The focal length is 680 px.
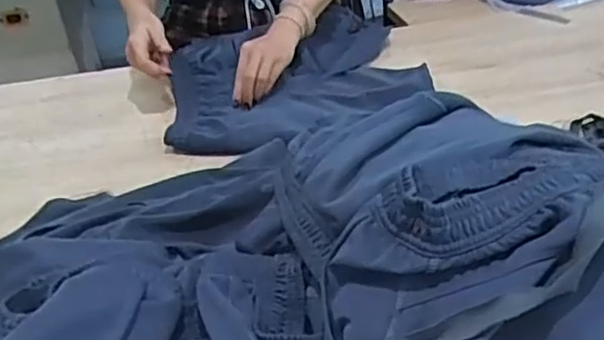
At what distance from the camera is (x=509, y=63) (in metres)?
1.050

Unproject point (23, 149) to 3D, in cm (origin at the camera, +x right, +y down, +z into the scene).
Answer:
(-38.7, -2.9, 94.4)

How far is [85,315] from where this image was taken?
481mm

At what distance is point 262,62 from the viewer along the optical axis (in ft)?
3.249

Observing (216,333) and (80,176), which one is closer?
(216,333)

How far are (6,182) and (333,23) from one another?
57.7cm

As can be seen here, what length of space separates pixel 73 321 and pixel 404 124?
323mm

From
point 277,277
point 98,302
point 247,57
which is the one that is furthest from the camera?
point 247,57

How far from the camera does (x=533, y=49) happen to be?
1.071m

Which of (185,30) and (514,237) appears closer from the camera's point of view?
(514,237)

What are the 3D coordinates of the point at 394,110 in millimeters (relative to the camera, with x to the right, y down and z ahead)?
(85, -55, 622)

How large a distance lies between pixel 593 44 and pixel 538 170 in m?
0.668

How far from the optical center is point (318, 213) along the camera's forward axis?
1.804 ft

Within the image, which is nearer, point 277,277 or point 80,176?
point 277,277

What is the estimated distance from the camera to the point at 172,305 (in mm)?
538

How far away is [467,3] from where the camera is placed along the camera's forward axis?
1.352 meters

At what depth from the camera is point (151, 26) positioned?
0.993 metres

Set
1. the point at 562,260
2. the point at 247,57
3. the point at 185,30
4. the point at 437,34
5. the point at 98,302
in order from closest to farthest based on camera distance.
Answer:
the point at 562,260 < the point at 98,302 < the point at 247,57 < the point at 437,34 < the point at 185,30

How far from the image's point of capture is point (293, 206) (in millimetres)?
603

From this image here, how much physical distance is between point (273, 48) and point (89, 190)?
13.34 inches

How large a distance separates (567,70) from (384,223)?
65.5 cm

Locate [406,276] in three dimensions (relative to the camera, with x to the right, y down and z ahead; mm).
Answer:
(73, 74, 474)

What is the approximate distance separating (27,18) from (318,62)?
1.235 metres
